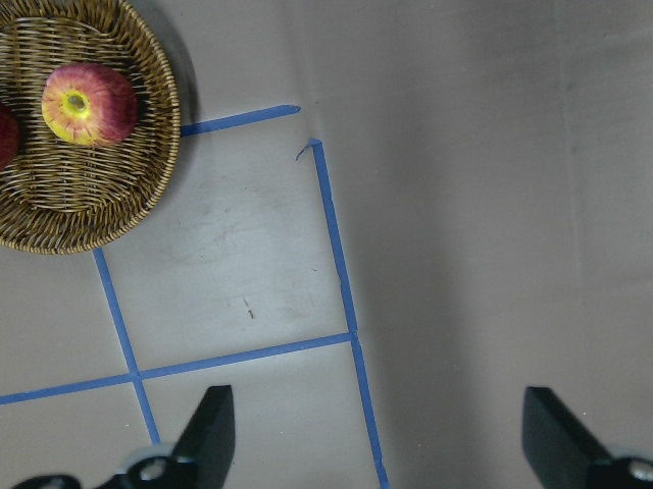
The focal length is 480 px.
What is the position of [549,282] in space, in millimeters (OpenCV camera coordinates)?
(222, 41, 494)

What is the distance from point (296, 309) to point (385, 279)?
3.85 inches

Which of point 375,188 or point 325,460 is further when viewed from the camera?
point 325,460

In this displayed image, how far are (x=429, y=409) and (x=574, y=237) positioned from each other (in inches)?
9.42

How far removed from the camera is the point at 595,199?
47.4 centimetres

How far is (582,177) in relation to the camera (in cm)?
46.8

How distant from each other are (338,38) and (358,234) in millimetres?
186

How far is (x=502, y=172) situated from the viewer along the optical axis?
0.47 metres

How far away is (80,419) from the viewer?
20.85 inches

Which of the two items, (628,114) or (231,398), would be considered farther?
(628,114)

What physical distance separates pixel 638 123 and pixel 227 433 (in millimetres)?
487

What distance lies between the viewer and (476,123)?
455 millimetres

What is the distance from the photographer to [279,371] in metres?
0.52

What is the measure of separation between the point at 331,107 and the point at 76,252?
276 mm

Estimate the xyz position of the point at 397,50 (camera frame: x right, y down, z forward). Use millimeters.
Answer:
(57, -178, 439)

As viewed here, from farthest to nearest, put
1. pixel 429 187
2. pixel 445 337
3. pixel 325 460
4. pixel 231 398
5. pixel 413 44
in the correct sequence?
pixel 325 460
pixel 445 337
pixel 429 187
pixel 413 44
pixel 231 398

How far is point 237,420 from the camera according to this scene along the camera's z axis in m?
0.53

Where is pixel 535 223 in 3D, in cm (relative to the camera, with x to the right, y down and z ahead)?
(20.1, -2.0, 47.9)

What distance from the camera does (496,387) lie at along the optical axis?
0.52 meters

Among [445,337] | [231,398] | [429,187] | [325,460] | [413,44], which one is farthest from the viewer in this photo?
[325,460]

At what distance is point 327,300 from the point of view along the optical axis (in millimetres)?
497

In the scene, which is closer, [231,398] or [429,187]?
[231,398]

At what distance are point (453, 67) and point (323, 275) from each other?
236 millimetres
